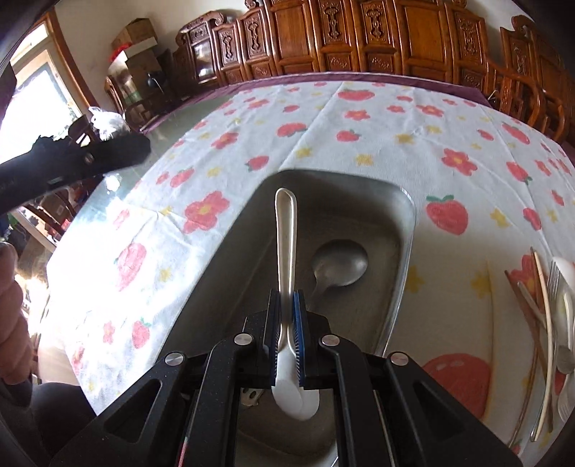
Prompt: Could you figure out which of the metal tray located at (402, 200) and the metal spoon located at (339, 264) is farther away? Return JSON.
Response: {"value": "metal spoon"}

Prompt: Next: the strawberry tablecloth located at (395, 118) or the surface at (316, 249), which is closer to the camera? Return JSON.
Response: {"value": "surface at (316, 249)"}

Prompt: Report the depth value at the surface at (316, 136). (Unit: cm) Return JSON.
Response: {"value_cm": 30.2}

